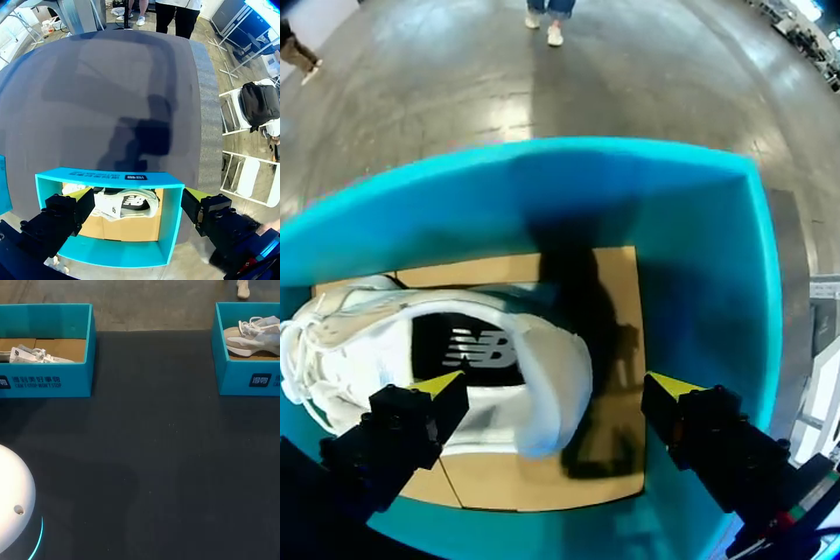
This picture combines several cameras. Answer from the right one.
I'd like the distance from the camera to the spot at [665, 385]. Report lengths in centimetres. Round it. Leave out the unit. 9
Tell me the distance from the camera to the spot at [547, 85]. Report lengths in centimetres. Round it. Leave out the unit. 100
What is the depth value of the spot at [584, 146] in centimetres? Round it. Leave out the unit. 6
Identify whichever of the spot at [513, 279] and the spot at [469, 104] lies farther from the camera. spot at [469, 104]
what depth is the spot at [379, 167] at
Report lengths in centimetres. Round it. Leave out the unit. 93
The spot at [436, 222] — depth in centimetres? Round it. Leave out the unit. 9
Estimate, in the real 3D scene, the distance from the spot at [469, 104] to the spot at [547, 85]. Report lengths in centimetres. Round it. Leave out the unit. 42
